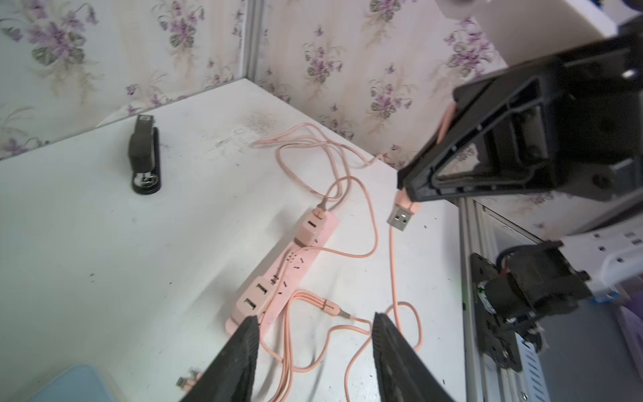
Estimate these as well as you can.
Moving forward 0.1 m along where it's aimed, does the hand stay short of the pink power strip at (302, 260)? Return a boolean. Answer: true
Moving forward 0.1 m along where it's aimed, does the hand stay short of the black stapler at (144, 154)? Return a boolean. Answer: true
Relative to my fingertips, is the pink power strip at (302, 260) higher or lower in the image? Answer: higher
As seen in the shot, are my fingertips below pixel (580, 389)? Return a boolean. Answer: false
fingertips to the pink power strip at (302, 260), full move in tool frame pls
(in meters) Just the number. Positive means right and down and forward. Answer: -0.022, 0.135, 0.192
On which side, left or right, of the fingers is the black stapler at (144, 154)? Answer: left
